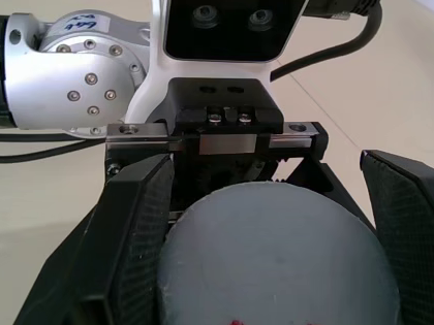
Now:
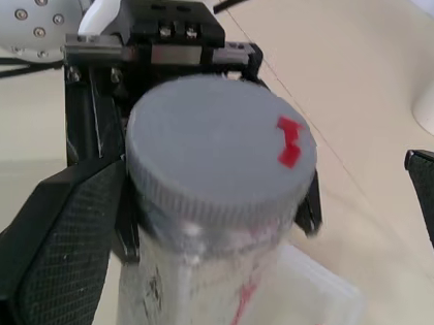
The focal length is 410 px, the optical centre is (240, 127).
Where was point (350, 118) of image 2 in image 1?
[401, 144]
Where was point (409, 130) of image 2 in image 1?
out of view
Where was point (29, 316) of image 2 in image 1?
on the gripper
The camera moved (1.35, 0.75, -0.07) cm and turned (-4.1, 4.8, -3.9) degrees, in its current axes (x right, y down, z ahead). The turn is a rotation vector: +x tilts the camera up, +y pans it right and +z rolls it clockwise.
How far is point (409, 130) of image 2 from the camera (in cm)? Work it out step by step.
In image 1: out of view, so can't triangulate
Estimated depth ≈ 46.6 cm
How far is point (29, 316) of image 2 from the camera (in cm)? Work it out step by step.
In image 1: it moves with the camera, so can't triangulate
Estimated depth ≈ 5.7 cm
